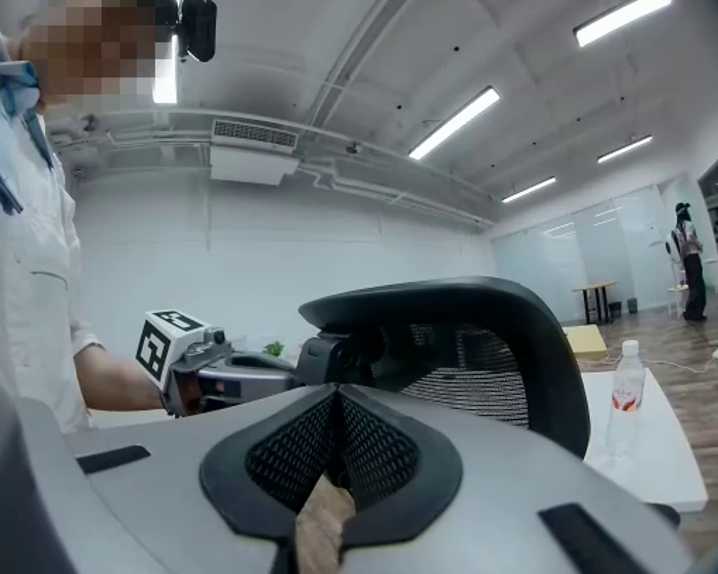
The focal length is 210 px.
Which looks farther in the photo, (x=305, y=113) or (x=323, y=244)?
(x=323, y=244)

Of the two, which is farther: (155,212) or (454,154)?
(454,154)

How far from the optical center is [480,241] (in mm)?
5310

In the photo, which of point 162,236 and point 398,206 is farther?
point 398,206

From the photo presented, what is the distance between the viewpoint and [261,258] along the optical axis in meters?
2.406

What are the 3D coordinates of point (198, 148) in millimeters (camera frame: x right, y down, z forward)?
(-1900, -1657, 1843)

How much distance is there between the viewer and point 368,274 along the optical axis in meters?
3.224

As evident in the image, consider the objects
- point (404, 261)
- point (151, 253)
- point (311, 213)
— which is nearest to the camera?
point (151, 253)

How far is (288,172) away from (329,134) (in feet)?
2.174

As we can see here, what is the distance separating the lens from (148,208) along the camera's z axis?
1.694m

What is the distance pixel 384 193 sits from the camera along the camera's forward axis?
2982mm

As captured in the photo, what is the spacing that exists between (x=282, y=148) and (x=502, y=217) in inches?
214.24

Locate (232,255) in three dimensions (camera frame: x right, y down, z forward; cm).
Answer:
(-148.3, -35.7, 222.1)

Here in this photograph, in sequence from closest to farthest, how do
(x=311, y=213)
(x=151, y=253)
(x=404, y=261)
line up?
(x=151, y=253) → (x=311, y=213) → (x=404, y=261)

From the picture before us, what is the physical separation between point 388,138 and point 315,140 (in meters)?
1.182

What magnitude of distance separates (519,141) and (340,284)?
428.5 centimetres

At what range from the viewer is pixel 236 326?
7.140 ft

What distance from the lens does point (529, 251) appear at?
4344 millimetres

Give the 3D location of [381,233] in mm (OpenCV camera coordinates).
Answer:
(381, -886, 3466)

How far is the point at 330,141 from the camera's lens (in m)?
2.539

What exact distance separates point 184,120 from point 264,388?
9.529 feet

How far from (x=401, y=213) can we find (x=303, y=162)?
210.7 centimetres

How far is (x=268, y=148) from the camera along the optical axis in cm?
186.5
